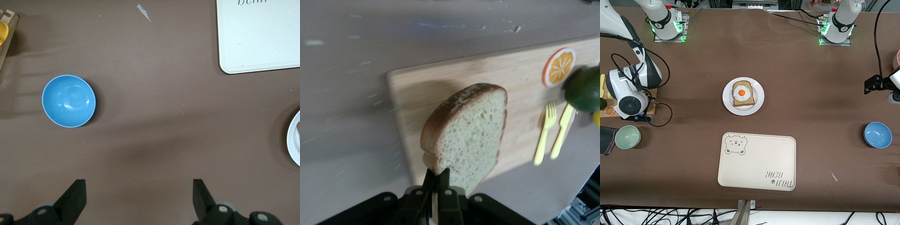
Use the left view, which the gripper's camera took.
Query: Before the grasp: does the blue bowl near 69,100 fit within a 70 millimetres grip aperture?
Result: No
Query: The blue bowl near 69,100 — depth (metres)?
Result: Depth: 0.495 metres.
